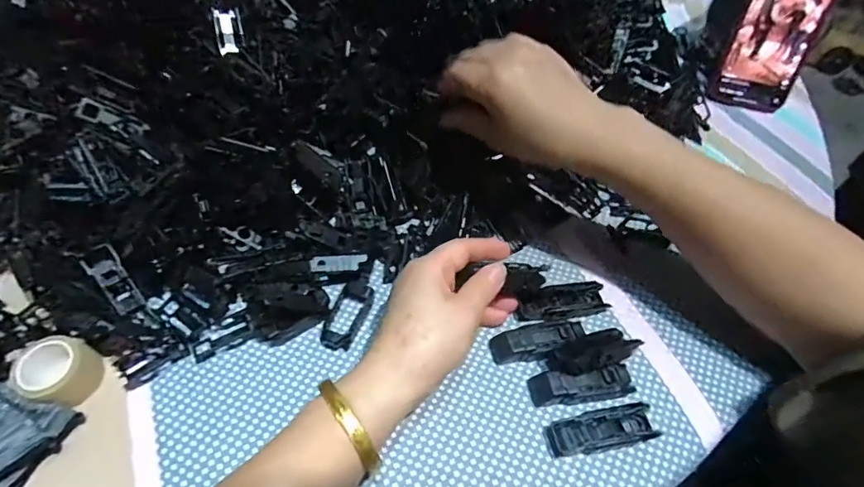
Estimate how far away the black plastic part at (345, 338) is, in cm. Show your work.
Edges: (365, 279), (327, 348)
Physical size ≈ 5.5 cm
Size in pixels = √((365 − 327)² + (348 − 279)²) = 79 px
Focal length ≈ 470 px
Distance = focal length × physical size ÷ size in pixels = 470 × 5.5 ÷ 79 = 32.7 cm
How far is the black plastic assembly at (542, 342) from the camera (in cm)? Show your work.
Edges: (489, 350), (584, 333)
Physical size ≈ 6.5 cm
Size in pixels = √((584 − 489)² + (350 − 333)²) = 97 px
Distance = focal length × physical size ÷ size in pixels = 470 × 6.5 ÷ 97 = 31.5 cm
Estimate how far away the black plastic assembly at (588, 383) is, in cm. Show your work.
Edges: (528, 390), (631, 380)
Physical size ≈ 6.6 cm
Size in pixels = √((631 − 528)² + (390 − 380)²) = 103 px
Distance = focal length × physical size ÷ size in pixels = 470 × 6.6 ÷ 103 = 30.1 cm
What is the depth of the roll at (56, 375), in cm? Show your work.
Edges: (10, 371), (104, 371)
Physical size ≈ 5.5 cm
Size in pixels = 104 − 10 = 94 px
Distance = focal length × physical size ÷ size in pixels = 470 × 5.5 ÷ 94 = 27.5 cm
